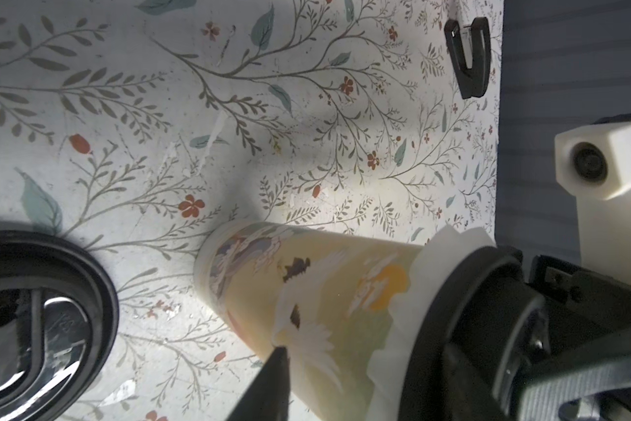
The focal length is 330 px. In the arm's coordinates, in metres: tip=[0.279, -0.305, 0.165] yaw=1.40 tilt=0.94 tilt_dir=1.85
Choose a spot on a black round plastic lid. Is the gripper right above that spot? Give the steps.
Black round plastic lid: at (4, 301)
Where the gripper would land: (158, 251)
Offset right in the image ≈ -0.062 m
Offset up in the image ≈ -0.001 m
Image right, in the arm's axes = (cos(yaw), sin(yaw)) = (cos(1.40), sin(1.40)) = (0.170, 0.985)
Image up, in the arm's axes = (-sin(yaw), cos(yaw)) = (-0.985, 0.170)
Move = offset right · image right + offset up · image up = -0.062 · (0.170, 0.985) + (-0.001) · (-0.985, 0.170) = (-0.010, -0.061) m
Goal = tip + move = (0.279, -0.305) + (-0.010, -0.061) = (0.269, -0.366) m
Distance to move = √((-0.010)² + (-0.061)²) = 0.062 m
Lined up (within 0.02 m)? 0.062 ≥ 0.02, so no
